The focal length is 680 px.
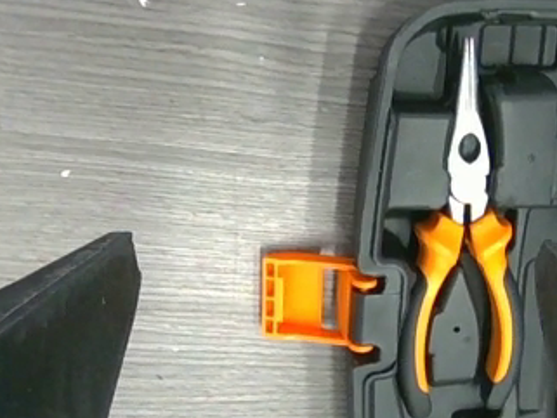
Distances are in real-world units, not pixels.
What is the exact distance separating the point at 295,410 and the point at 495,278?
11.0 centimetres

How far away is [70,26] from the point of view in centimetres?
25.7

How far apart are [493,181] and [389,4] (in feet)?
0.274

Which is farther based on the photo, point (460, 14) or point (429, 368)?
point (429, 368)

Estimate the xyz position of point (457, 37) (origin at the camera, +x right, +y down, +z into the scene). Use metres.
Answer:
(0.073, -0.070, 0.268)

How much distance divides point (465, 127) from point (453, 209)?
0.034 m

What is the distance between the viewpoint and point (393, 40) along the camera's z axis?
240mm

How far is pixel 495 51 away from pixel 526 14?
0.029 m

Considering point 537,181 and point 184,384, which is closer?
point 537,181

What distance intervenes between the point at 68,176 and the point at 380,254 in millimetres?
125

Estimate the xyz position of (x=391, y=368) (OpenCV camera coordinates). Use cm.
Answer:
(4.7, 6.5, 27.8)

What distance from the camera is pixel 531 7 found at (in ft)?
0.791

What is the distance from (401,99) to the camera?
0.881 ft

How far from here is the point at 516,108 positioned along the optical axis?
0.259 meters

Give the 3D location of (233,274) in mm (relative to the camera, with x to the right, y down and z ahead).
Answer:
(-18, 28, 292)

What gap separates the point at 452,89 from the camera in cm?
26.8

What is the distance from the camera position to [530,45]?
27.5 cm

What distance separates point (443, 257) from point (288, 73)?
0.320ft

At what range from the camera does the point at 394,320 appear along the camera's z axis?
27.1cm

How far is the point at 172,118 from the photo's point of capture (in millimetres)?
271

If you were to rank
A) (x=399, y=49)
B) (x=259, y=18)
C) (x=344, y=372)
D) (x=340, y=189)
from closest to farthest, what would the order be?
(x=399, y=49)
(x=259, y=18)
(x=340, y=189)
(x=344, y=372)

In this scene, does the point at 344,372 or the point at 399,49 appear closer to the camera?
the point at 399,49

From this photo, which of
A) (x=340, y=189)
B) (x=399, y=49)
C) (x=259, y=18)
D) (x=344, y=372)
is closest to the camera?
(x=399, y=49)
